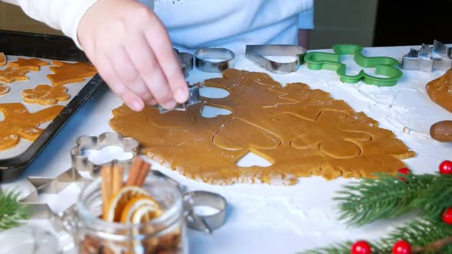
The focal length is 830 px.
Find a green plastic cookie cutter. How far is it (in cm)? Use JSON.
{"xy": [361, 60], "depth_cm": 111.3}
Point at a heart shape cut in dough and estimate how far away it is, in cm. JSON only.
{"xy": [246, 140], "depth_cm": 89.4}
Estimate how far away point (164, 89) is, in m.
0.833
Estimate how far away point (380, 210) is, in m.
0.738
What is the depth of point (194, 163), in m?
0.846
